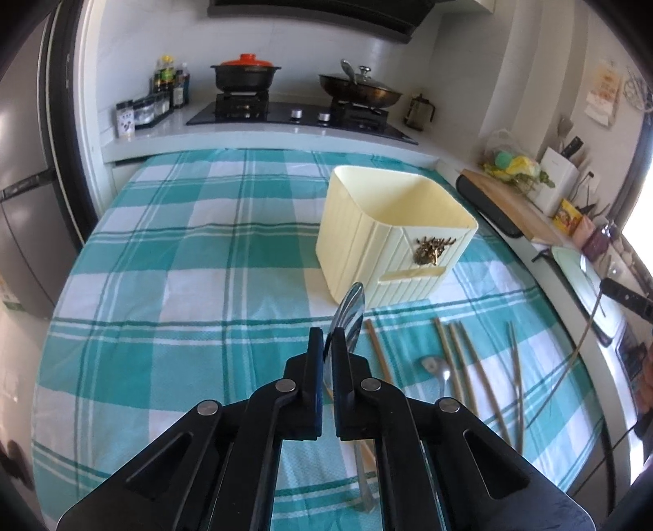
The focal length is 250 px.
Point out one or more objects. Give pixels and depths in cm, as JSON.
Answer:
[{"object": "steel spoon", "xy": [347, 312], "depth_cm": 13.4}, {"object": "pan", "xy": [359, 92], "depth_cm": 67.7}, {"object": "pot", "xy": [244, 75], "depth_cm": 59.8}, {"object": "teal checked cloth", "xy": [183, 286], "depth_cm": 27.0}, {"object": "cream utensil holder", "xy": [391, 228], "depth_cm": 21.0}]

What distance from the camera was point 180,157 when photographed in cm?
50.5

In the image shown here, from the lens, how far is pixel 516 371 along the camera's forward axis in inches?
10.28

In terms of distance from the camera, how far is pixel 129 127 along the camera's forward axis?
1.530 feet

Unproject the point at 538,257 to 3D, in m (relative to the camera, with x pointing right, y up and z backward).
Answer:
(0.460, 0.028, -0.395)

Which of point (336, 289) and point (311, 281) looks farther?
point (311, 281)

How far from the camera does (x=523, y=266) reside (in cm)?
44.7

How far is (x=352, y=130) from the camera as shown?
0.69 meters

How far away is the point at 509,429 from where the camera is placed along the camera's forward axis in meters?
0.20

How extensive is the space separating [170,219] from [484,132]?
105.8cm

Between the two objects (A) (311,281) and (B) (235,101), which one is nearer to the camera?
(A) (311,281)

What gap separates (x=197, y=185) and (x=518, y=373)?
63.6 centimetres

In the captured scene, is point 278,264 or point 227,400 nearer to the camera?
point 227,400

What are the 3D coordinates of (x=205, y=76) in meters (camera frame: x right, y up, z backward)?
(-0.519, 0.850, -0.767)

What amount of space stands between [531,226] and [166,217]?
0.77 meters

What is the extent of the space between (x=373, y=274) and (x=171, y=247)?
273 millimetres

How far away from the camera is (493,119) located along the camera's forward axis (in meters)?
0.69

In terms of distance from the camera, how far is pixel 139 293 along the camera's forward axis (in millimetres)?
246
